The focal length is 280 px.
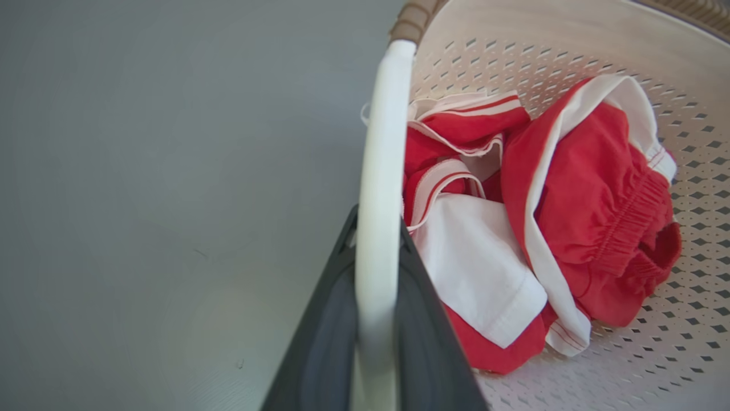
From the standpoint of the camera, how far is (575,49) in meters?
0.175

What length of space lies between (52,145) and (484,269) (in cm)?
38.5

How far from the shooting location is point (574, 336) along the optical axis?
194 millimetres

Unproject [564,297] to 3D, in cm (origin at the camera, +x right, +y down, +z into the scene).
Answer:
(13.5, 6.9, 18.2)

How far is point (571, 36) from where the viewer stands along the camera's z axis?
0.167 metres

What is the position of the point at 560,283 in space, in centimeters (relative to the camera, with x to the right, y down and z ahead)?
(13.0, 5.8, 17.9)

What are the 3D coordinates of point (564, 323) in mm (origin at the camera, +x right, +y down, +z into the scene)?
(143, 91, 190)

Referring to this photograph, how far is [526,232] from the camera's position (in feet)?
0.563

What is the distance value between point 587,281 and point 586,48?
0.515 feet

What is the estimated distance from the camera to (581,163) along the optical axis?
0.548 feet

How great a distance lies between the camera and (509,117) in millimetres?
199

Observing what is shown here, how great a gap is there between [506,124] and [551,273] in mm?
106

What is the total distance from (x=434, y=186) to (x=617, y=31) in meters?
0.145

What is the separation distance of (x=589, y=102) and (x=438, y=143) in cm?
9.3

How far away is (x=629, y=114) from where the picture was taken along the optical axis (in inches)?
6.48

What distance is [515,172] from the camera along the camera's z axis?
0.586 ft

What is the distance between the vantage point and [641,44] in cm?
16.4

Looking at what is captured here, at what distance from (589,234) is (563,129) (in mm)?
67
